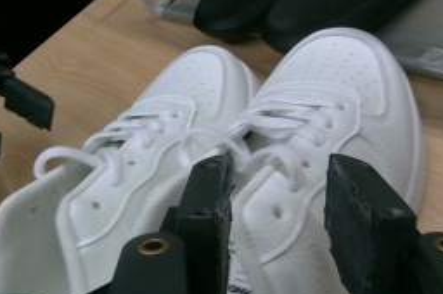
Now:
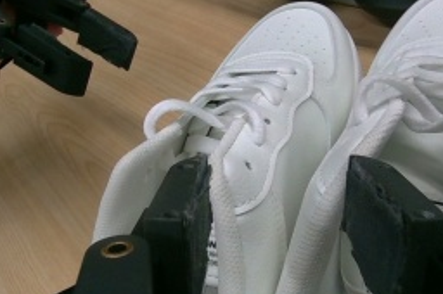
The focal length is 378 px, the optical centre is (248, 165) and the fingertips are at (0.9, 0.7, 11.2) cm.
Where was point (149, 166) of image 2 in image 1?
[33, 205]
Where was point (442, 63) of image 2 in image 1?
[280, 108]
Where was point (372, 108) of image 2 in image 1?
[197, 155]
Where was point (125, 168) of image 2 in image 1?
[6, 209]
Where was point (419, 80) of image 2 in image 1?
[253, 125]
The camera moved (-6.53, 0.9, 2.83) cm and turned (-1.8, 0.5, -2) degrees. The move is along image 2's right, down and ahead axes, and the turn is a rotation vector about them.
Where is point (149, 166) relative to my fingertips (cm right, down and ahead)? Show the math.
Match in image 1: (33, 205)
Lens distortion: small
Without the rotation = (33, 205) rotated by (1.8, -0.5, 2) degrees = (28, 186)
Disparity in x = 28 - 149 = -121 px
Pixels from centre = 28 - 248 = -220 px
Depth = (focal length * move right - pixels from centre * move ahead) / disparity = (378 * (-6.53) - (-220) * 2.83) / (-121) = (-2468.34 - (-622.6)) / (-121) = -1845.74 / (-121) = 15.3 cm
Right of the camera = (x - centre x) * depth / focal length = (149 - 248) * 15.3 / 378 = -4.0 cm
Down from the camera = (y - centre y) * depth / focal length = (166 - 165) * 15.3 / 378 = 0.0 cm
Offset = (right, down, depth) - fingertips = (-4.0, 0.0, 15.3) - (0.9, 0.7, 11.2) = (-4.9, -0.7, 4.1) cm
Is that point where the fingertips would close? no
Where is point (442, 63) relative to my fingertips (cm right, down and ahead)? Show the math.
Match in image 1: (280, 108)
Lens distortion: small
Without the rotation = (280, 108) rotated by (1.8, -0.5, 2) degrees = (279, 97)
Disparity in x = 279 - 442 = -163 px
Pixels from centre = 279 - 248 = 31 px
Depth = (focal length * move right - pixels from centre * move ahead) / disparity = (378 * (-6.53) - 31 * 2.83) / (-163) = (-2468.34 - 87.73) / (-163) = -2556.07 / (-163) = 15.7 cm
Right of the camera = (x - centre x) * depth / focal length = (442 - 248) * 15.7 / 378 = 8.1 cm
Down from the camera = (y - centre y) * depth / focal length = (63 - 165) * 15.7 / 378 = -4.2 cm
Offset = (right, down, depth) - fingertips = (8.1, -4.2, 15.7) - (0.9, 0.7, 11.2) = (7.2, -4.9, 4.5) cm
Is that point where the fingertips would close? no
